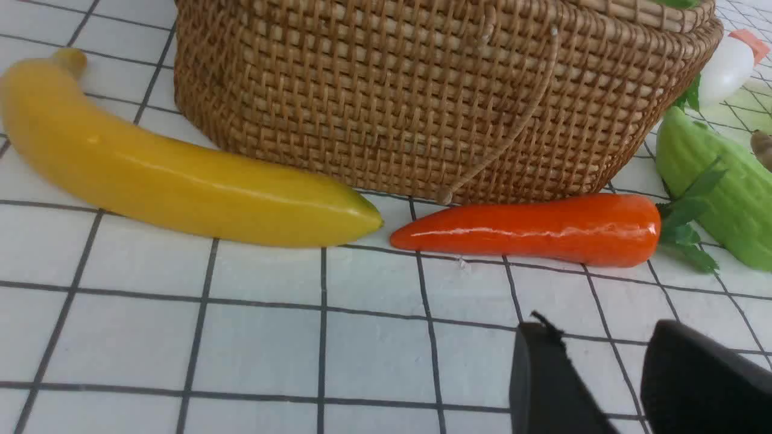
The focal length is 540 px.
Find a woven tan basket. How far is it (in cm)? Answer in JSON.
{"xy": [462, 101], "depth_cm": 24.9}
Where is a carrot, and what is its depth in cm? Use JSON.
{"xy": [601, 229], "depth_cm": 28.2}
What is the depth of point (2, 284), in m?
0.205
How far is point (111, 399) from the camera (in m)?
0.188
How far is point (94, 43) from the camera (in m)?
0.322
